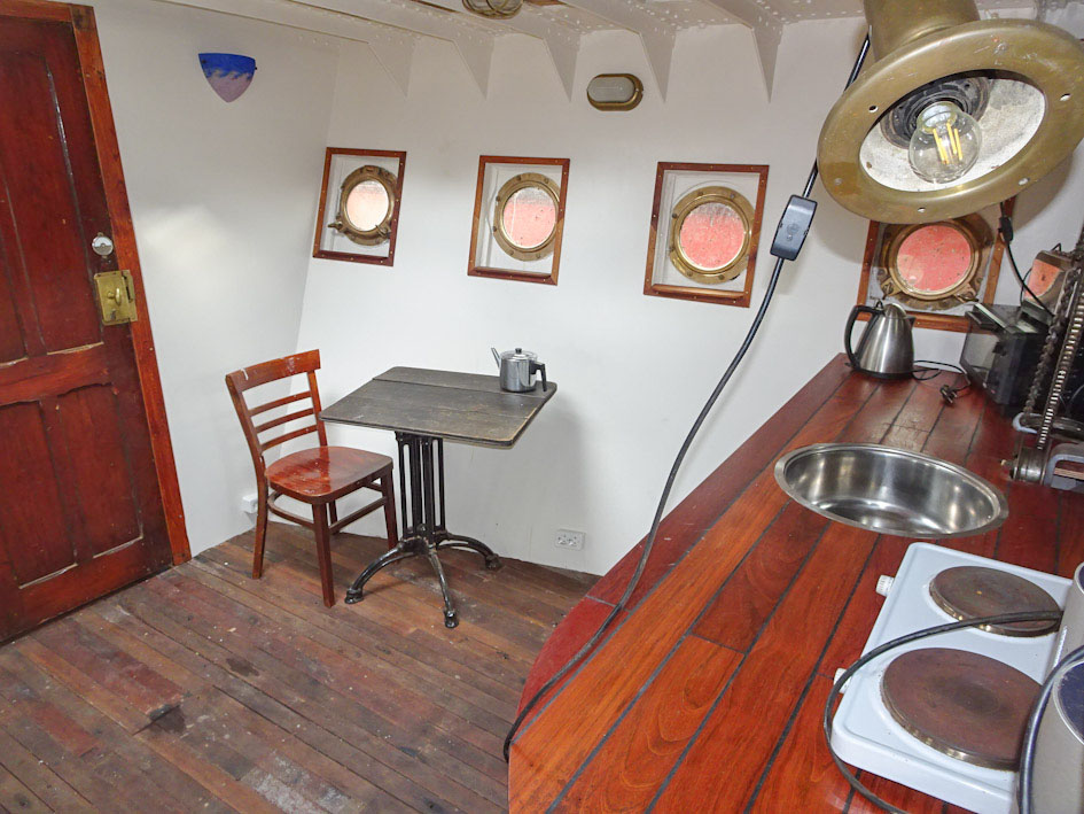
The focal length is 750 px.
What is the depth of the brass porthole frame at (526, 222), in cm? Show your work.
Opposite edges: (526, 172), (527, 262)
True span ≈ 33.4 cm
Apparent span = √((527 - 526)² + (262 - 172)²) = 90 px
Distance from the camera = focal length × true span / apparent span = 750 × 33.4 / 90 = 278.3 cm
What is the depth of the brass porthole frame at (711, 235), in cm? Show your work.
Opposite edges: (711, 185), (711, 284)
True span ≈ 33.6 cm
Apparent span = 284 - 185 = 99 px
Distance from the camera = focal length × true span / apparent span = 750 × 33.6 / 99 = 254.5 cm
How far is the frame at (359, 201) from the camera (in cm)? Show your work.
Opposite edges: (380, 166), (355, 243)
True span ≈ 32.8 cm
Apparent span = √((380 - 355)² + (243 - 166)²) = 81 px
Distance from the camera = focal length × true span / apparent span = 750 × 32.8 / 81 = 303.7 cm
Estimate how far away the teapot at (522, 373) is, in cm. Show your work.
Opposite edges: (492, 348), (545, 389)
True span ≈ 23.9 cm
Apparent span = √((545 - 492)² + (389 - 348)²) = 67 px
Distance from the camera = focal length × true span / apparent span = 750 × 23.9 / 67 = 267.5 cm
